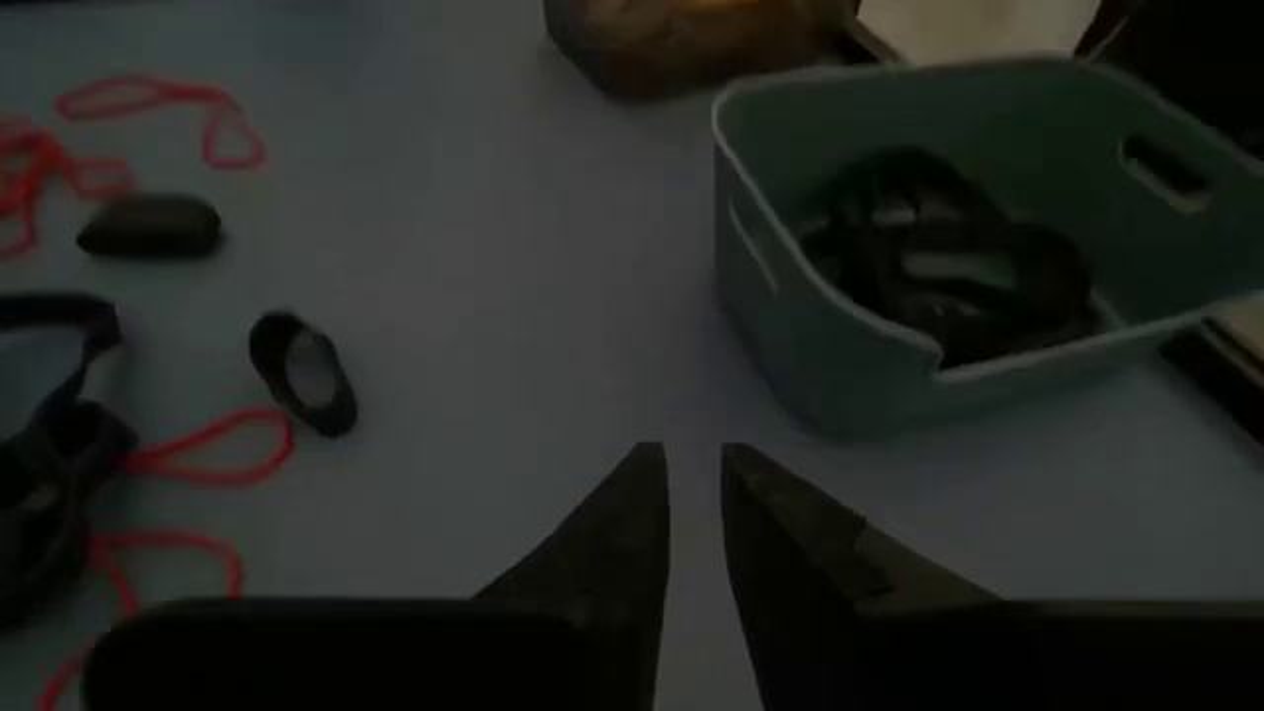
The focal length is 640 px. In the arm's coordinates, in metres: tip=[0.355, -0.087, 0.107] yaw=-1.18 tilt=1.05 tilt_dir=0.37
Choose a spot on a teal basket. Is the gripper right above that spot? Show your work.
Teal basket: pixel (1095, 160)
Spot straight below the gripper: (657, 655)
Gap right in the picture: about 0.207 m
Gap up in the picture: about 0.209 m
Picture right, in the arm's axes = (cos(yaw), sin(yaw)) = (cos(-1.18), sin(-1.18)) = (0.381, -0.925)
Picture up, in the arm's axes = (-sin(yaw), cos(yaw)) = (0.925, 0.381)
Move = gap right * picture right + gap up * picture up = 0.207 * (0.381, -0.925) + 0.209 * (0.925, 0.381) = (0.272, -0.112) m
Goal = tip + move = (0.355, -0.087) + (0.272, -0.112) = (0.627, -0.199) m
Distance to move = sqrt(0.272^2 + (-0.112)^2) = 0.294 m
Lined up (within 0.02 m)? 0.294 >= 0.02, so no
